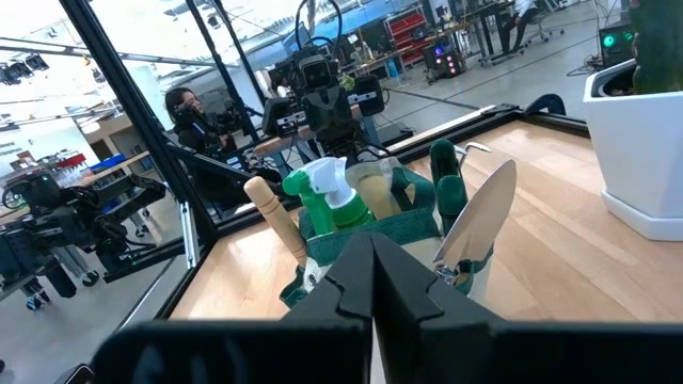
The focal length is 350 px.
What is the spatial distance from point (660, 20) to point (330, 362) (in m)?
0.361

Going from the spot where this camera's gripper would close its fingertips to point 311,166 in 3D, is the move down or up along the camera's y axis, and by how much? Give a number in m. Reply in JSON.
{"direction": "up", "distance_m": 0.035}

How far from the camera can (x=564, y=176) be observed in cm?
46.3

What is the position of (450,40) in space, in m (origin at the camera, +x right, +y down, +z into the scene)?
(1.532, -2.062, 4.771)

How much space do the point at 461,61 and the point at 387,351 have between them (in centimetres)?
538.6

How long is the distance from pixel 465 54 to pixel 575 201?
16.473 ft

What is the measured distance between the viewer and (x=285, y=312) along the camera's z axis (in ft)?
1.429

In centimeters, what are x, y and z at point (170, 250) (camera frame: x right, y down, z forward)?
(-39.8, 14.3, 81.0)

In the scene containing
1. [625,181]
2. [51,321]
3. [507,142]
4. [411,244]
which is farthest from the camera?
[51,321]

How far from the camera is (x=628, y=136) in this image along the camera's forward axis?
0.283 meters

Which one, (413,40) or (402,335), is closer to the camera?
(402,335)

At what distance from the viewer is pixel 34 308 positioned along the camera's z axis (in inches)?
142.30

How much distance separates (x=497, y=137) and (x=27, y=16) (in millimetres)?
4864

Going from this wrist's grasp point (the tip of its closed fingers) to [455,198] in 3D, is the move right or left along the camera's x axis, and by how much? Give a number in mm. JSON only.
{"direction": "right", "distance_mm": 60}

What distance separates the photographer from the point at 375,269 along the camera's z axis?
83mm

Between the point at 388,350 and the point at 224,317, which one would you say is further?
the point at 224,317

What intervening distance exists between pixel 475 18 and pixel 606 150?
5.143m

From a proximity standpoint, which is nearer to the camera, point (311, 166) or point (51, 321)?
point (311, 166)

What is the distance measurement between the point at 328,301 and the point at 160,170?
2.542ft

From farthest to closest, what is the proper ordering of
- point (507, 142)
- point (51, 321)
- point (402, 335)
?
point (51, 321) → point (507, 142) → point (402, 335)

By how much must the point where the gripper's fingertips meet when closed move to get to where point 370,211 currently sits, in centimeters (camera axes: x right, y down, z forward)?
(1.3, -0.1, 15.4)

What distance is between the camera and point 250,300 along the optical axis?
1.614ft

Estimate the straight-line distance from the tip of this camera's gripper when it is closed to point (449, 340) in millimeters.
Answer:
60

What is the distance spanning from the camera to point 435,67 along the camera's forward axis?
16.085 feet

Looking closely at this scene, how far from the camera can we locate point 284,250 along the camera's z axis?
59.9 centimetres

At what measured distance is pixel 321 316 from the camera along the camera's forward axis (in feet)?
0.192

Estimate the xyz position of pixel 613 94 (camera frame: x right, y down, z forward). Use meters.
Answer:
(0.255, -0.088, 0.321)
